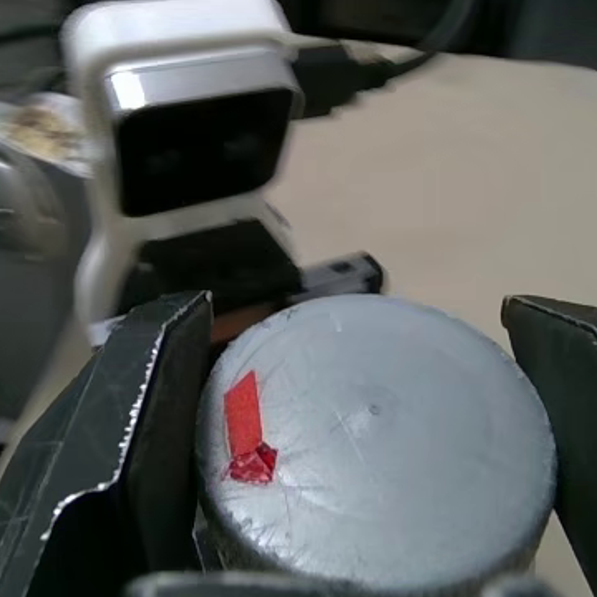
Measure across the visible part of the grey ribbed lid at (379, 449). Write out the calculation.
Real span: about 4.3 cm
Opposite edges: (201, 408), (555, 490)
Apparent span = sqrt((555 - 201)^2 + (490 - 408)^2) = 363 px
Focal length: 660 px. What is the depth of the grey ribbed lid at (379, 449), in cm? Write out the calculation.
Distance from the camera = focal length * real span / apparent span = 660 * 4.3 / 363 = 7.8 cm
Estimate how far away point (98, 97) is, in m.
0.130
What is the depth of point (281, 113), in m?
0.139
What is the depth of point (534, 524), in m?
0.072
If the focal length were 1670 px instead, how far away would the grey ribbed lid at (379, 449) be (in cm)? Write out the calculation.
Distance from the camera = focal length * real span / apparent span = 1670 * 4.3 / 363 = 19.8 cm
